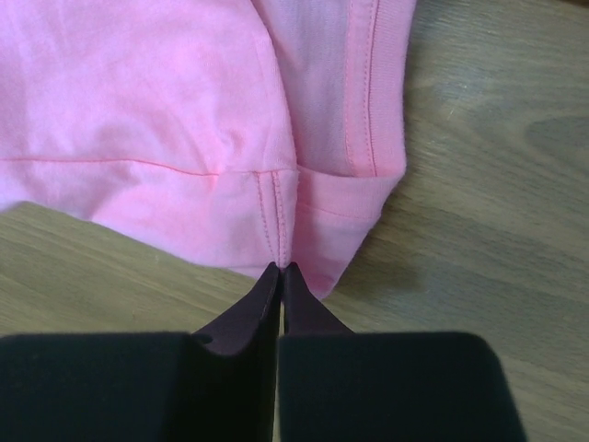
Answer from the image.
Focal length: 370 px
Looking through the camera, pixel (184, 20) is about 5.4 in away.
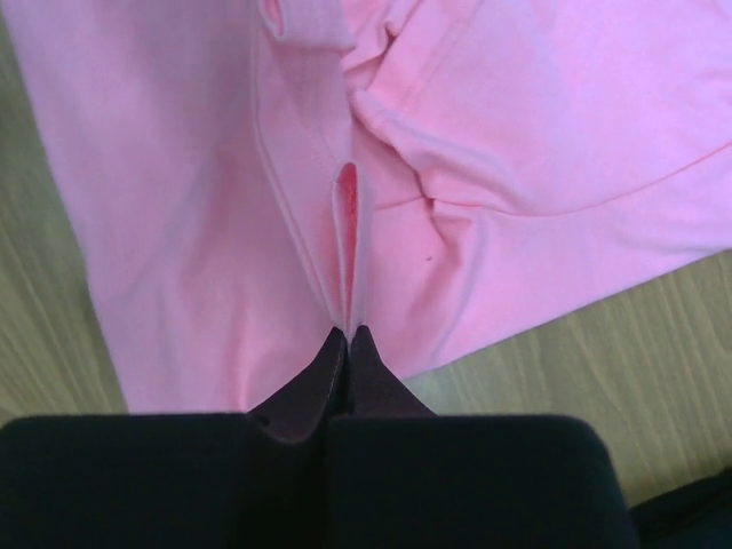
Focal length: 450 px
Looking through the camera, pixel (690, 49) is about 8.9 in away.
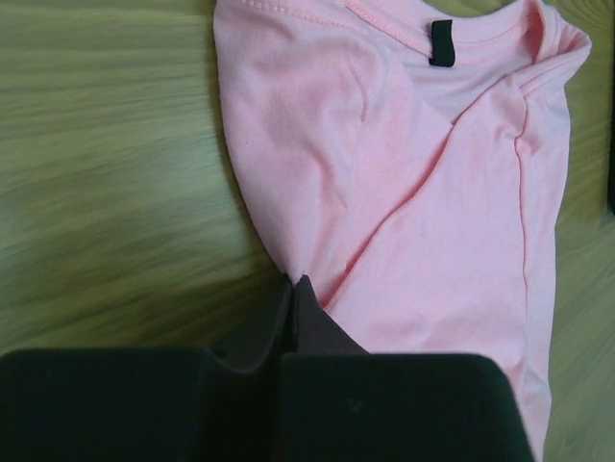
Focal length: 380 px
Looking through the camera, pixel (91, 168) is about 4.2 in away.
